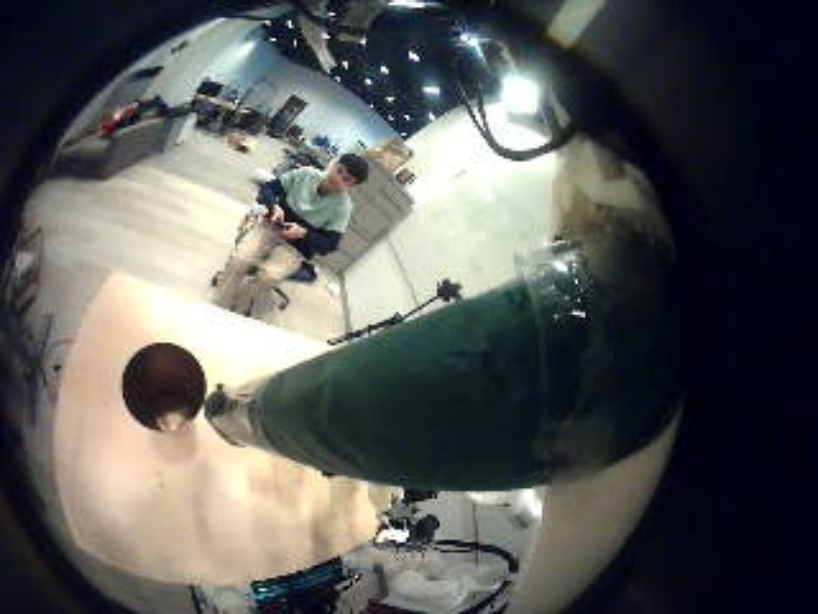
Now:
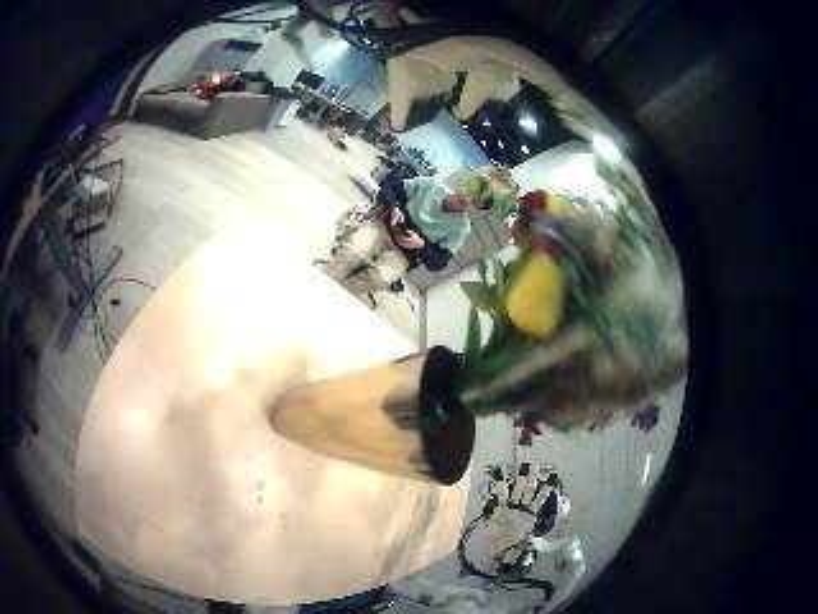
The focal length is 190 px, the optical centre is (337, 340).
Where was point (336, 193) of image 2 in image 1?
[235, 199]
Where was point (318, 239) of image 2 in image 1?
[219, 250]
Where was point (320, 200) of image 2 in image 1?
[219, 211]
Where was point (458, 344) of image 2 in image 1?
[382, 315]
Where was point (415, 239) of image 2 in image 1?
[296, 229]
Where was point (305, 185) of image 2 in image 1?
[203, 199]
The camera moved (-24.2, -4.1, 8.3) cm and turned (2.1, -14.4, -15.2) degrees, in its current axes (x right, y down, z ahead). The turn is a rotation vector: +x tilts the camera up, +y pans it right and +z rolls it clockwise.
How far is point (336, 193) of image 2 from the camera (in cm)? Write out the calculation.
In image 1: (235, 199)
Lens distortion: too large to triangulate
Depth ≈ 203.0 cm
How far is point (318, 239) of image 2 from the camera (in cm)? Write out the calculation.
In image 1: (219, 250)
Lens distortion: too large to triangulate
Depth ≈ 156.4 cm
